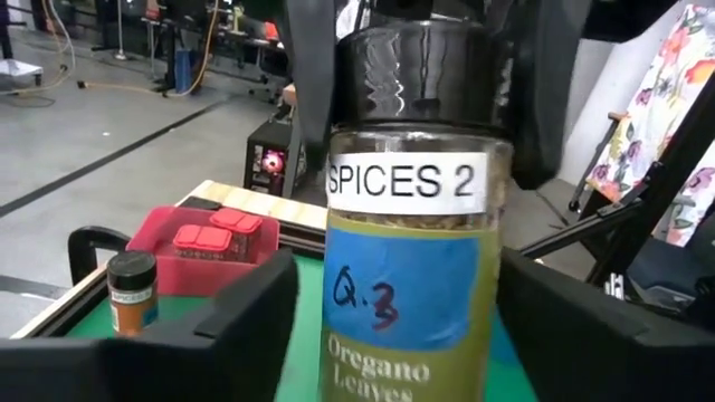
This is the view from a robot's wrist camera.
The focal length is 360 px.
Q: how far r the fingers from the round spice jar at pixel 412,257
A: About 3 centimetres
